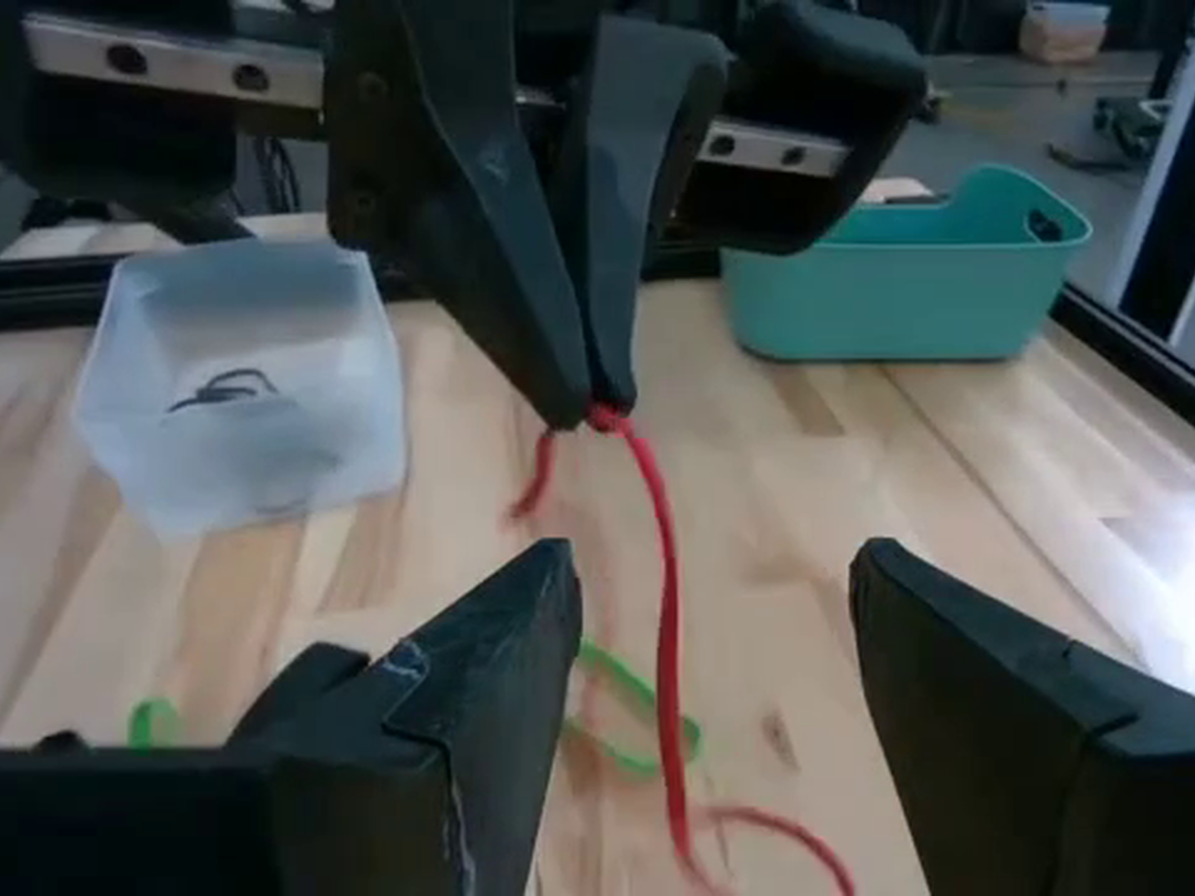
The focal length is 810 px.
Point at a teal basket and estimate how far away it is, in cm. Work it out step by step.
Location: (929, 282)
Edges: (740, 343), (1088, 232)
Size in the image = √((1088 − 740)² + (343 − 232)²) = 365 px
True size ≈ 19.8 cm
Depth = focal length × true size ÷ size in the image = 810 × 19.8 ÷ 365 = 43.9 cm
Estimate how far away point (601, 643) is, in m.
0.304
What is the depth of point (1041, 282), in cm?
43.9
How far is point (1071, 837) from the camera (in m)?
0.062
